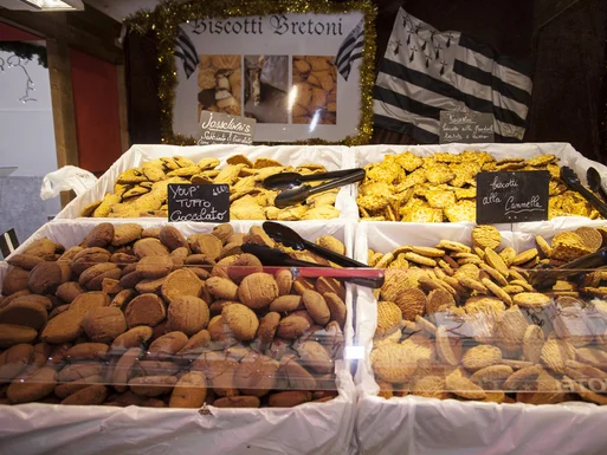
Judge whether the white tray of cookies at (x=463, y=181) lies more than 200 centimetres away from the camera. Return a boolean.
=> false
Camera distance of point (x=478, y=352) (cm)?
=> roughly 68.1 centimetres
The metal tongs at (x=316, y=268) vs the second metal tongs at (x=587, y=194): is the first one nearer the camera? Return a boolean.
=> true
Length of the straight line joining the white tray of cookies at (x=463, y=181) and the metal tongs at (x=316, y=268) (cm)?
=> roughly 54.2 centimetres
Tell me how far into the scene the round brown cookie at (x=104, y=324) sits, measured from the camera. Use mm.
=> roughly 679 millimetres
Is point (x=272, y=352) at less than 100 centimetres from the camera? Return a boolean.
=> true
